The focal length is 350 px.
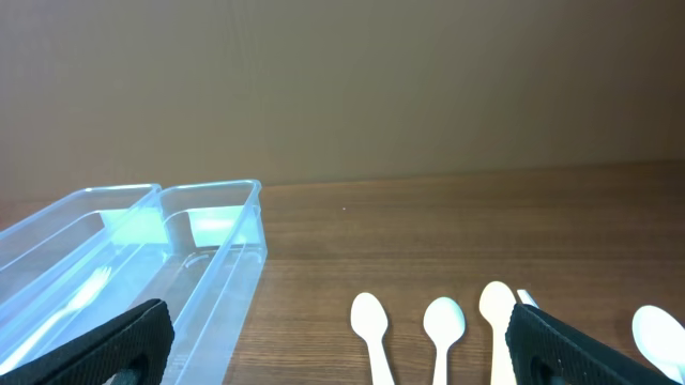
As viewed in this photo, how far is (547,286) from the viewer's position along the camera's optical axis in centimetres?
34.7

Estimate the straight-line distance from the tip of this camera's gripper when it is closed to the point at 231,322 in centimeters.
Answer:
25.9

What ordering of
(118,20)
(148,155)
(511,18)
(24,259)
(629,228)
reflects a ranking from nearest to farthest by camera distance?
1. (24,259)
2. (629,228)
3. (511,18)
4. (118,20)
5. (148,155)

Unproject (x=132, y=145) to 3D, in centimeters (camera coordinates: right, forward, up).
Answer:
(-38.9, 64.8, 8.5)

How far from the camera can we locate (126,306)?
386 mm

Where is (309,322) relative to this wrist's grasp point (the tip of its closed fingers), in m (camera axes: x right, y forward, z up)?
(-0.029, 0.244, -0.094)

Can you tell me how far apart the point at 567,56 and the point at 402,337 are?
0.483 metres

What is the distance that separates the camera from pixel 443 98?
1.833 ft

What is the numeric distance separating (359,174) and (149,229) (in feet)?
1.151

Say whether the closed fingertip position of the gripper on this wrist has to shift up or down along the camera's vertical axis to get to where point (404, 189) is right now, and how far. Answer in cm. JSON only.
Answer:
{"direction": "up", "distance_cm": 3.7}

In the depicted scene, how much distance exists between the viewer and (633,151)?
22.43 inches

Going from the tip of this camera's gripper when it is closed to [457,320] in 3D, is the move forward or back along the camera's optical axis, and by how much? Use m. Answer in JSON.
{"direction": "forward", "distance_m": 0.217}

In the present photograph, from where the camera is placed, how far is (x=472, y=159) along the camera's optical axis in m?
0.602

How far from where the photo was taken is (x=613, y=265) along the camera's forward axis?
0.364 meters

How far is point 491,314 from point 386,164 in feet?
1.151

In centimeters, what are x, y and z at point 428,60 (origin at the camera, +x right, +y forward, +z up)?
(13.8, 53.4, 20.2)

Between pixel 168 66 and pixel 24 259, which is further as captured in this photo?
pixel 168 66

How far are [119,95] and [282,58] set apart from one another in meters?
0.303

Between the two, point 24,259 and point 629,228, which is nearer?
point 24,259

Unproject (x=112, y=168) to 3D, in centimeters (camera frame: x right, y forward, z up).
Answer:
(-44.3, 67.5, 4.5)

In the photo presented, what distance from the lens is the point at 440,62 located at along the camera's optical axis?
534mm

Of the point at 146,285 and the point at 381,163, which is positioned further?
the point at 381,163

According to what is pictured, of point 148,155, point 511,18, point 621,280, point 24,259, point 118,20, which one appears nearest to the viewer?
point 621,280

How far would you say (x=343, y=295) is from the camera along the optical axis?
36.7 centimetres

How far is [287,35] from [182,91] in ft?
0.682

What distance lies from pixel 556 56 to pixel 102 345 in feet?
2.055

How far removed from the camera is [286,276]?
40.7cm
